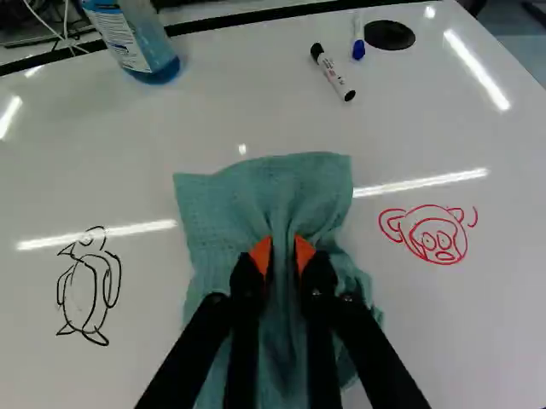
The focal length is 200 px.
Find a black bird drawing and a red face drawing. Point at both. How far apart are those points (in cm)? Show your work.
Black bird drawing: at (82, 294), depth ≈ 20.0 cm
Red face drawing: at (437, 239), depth ≈ 20.8 cm
Difference in the image plane ≈ 36.5 cm
Depth difference = 20.8 − 20.0 = 0.8 cm
Distance = √(difference in the image plane² + depth difference²) = √(36.5² + 0.8²) = 36.5 cm
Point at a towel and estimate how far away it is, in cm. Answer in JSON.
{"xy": [257, 188], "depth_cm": 20.8}
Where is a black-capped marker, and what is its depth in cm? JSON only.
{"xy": [333, 72], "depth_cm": 28.7}
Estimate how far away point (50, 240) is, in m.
0.222
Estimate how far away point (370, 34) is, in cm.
33.7
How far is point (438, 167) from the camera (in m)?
0.239
